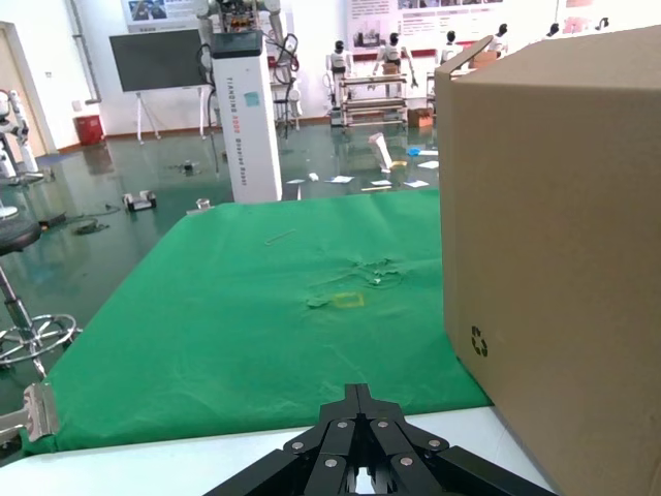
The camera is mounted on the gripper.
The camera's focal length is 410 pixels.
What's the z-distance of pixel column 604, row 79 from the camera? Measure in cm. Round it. 18
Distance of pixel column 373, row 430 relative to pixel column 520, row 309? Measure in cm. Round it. 18
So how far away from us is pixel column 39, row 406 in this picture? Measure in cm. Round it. 35
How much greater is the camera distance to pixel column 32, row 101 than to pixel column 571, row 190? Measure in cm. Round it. 508
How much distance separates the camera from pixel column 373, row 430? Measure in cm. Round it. 12
